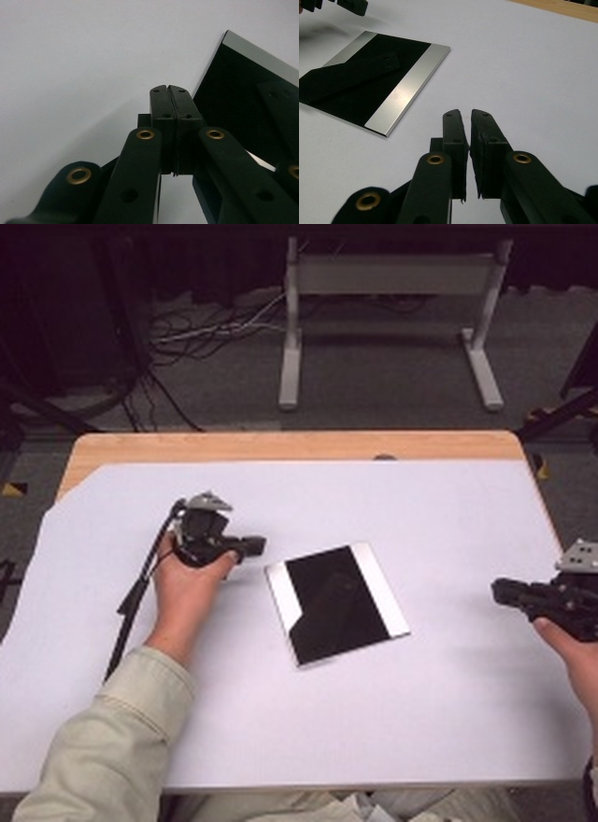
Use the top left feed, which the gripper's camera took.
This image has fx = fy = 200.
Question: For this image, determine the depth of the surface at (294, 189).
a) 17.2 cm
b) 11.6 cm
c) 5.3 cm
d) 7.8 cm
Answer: c)

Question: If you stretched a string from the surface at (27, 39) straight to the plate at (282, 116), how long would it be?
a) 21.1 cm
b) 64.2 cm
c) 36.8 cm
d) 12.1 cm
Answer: a)

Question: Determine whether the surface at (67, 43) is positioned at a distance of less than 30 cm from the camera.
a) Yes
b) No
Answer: a)

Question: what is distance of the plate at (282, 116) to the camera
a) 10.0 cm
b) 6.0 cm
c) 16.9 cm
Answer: c)

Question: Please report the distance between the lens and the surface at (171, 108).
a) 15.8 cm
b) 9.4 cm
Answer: b)

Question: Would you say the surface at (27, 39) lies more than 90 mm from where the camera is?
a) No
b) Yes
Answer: b)

